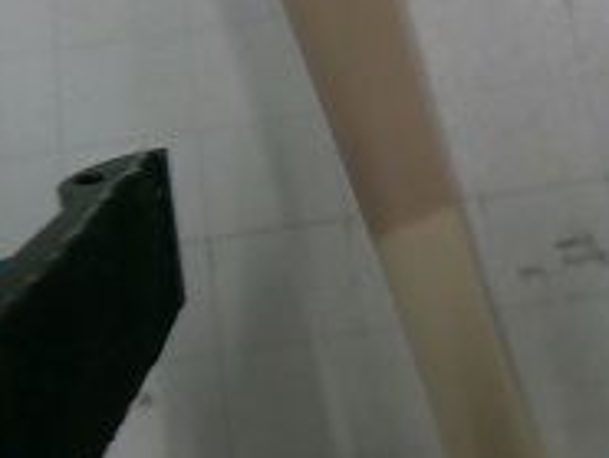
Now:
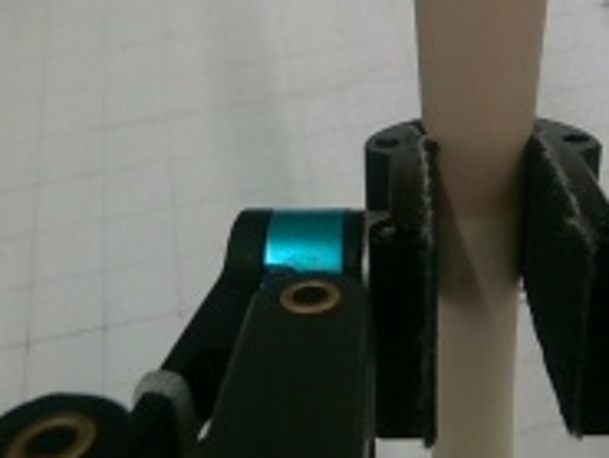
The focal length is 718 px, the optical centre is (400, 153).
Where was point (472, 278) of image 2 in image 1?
moved
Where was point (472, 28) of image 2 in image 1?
moved
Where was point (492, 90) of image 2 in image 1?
moved
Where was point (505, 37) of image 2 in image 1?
moved
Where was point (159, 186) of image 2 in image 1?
[33, 4]
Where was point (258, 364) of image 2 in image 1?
on the gripper
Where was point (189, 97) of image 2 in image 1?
out of view
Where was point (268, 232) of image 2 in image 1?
on the gripper
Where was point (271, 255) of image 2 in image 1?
on the gripper
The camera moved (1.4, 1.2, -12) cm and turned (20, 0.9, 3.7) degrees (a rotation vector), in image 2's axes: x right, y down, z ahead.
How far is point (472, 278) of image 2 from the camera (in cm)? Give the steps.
Match in image 1: it moved, so can't triangulate
Depth ~ 10.7 cm
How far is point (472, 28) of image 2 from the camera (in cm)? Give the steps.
Match in image 1: it moved, so can't triangulate
Depth ~ 8.2 cm
